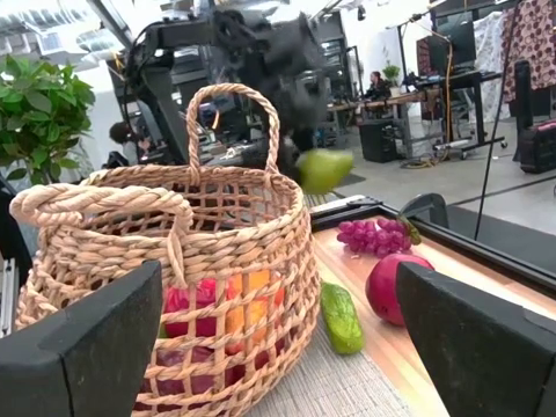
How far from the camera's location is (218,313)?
0.818ft

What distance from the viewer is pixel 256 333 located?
10.58 inches

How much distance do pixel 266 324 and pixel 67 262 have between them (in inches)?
6.15

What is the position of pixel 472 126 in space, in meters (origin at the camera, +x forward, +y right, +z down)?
(4.776, 2.382, -1.008)

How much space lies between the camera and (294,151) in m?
0.570

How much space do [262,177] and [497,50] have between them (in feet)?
16.306

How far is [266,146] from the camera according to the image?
1.712ft

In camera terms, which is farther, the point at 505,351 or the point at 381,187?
the point at 381,187

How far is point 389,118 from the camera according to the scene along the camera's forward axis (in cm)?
514.1

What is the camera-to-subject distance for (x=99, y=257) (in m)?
0.259

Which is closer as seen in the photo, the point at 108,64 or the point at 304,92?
the point at 304,92

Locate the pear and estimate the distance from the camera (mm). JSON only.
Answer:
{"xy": [324, 170], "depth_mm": 561}

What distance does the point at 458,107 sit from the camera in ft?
15.665

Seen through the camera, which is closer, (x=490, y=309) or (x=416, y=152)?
(x=490, y=309)

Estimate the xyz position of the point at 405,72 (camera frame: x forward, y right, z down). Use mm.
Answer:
(4922, 1632, -1750)

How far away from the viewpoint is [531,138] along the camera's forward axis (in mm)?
3531

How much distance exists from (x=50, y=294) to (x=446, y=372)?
0.950 ft

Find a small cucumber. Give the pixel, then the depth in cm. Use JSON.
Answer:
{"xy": [341, 315], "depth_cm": 41.1}

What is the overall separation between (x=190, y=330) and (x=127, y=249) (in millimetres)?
70
